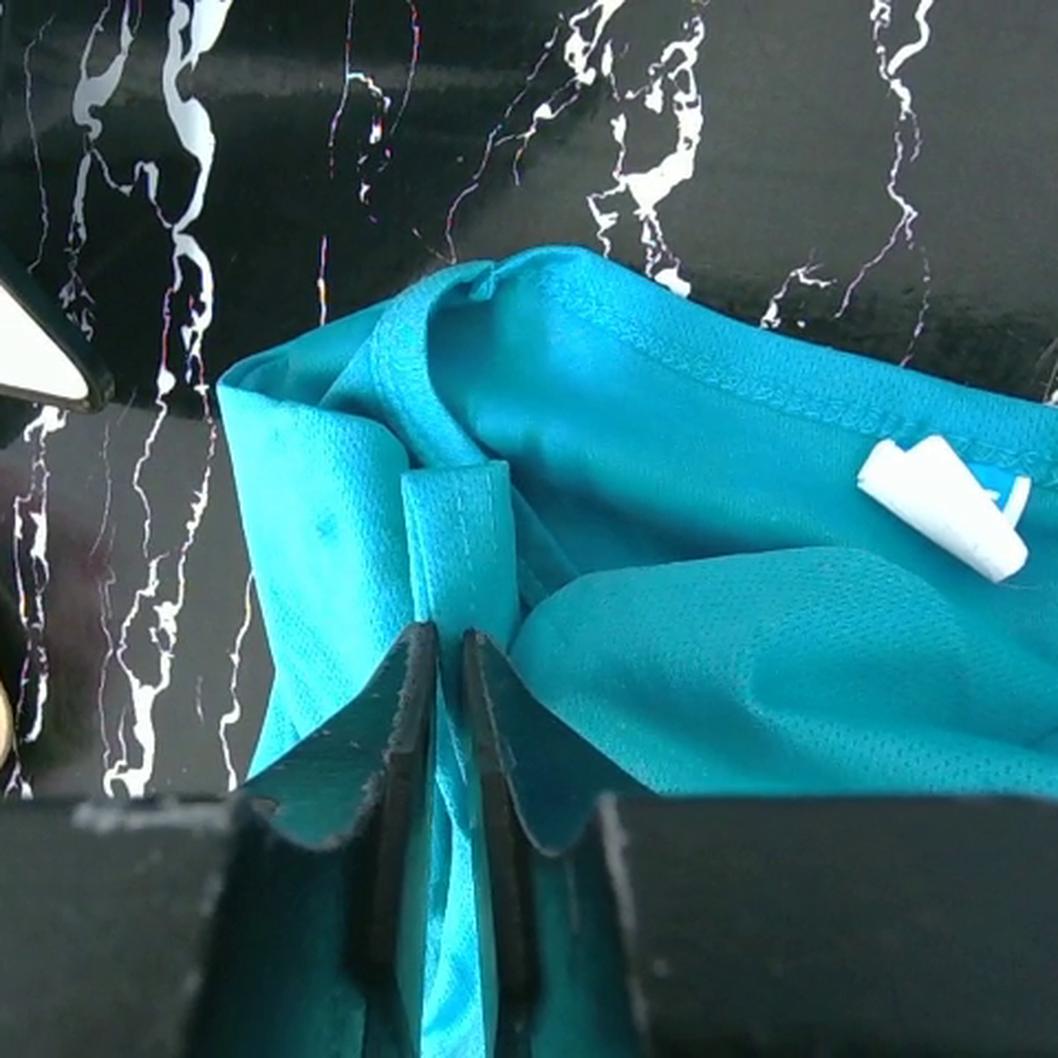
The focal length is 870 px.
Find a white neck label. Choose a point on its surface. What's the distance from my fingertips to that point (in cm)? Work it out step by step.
Where the fingertips would meet: at (443, 651), depth ~ 14.9 cm
White neck label: at (942, 503), depth ~ 14.1 cm
Ahead = object depth - fingertip depth = 14.1 - 14.9 = -0.8 cm
Right of the fingertips ~ 8.2 cm
Down from the fingertips ~ -2.5 cm
Straight-line distance = sqrt(ahead**2 + right**2 + down**2) = sqrt((-0.8)**2 + 8.2**2 + (-2.5)**2) = 8.6 cm
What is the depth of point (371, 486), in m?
0.172
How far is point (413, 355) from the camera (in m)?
0.167
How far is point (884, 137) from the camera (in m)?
0.151
